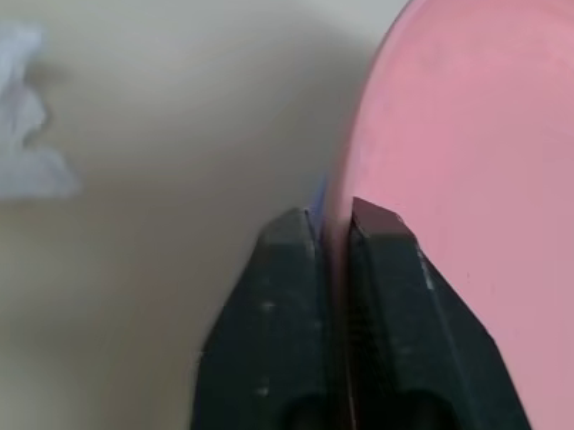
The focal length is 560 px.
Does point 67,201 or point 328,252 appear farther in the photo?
point 67,201

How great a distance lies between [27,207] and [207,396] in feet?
0.388

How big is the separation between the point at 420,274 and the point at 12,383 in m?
0.110

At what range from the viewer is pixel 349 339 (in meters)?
0.074

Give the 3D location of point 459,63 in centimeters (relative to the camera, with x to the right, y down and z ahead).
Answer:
(4.3, -3.8, 14.3)

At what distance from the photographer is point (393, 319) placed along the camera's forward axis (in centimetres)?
6.6

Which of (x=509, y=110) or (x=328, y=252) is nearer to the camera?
(x=328, y=252)

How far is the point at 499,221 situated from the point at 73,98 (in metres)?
0.136

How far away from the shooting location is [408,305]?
67 mm

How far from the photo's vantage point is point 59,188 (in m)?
0.164

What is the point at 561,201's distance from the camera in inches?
6.28

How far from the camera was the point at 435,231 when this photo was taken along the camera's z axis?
0.125 metres

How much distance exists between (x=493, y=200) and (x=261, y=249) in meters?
0.086

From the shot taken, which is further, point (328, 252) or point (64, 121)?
point (64, 121)

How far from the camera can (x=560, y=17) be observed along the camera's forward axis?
6.53 inches

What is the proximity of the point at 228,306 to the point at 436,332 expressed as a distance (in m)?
0.024

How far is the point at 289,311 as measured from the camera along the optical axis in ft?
0.217

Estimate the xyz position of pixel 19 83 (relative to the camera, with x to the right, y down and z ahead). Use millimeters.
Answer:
(-85, -42, 174)

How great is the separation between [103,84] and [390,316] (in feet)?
0.522

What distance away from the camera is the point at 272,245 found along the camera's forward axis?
0.247 ft

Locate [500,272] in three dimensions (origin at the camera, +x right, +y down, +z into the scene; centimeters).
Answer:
(4.9, 1.3, 13.3)
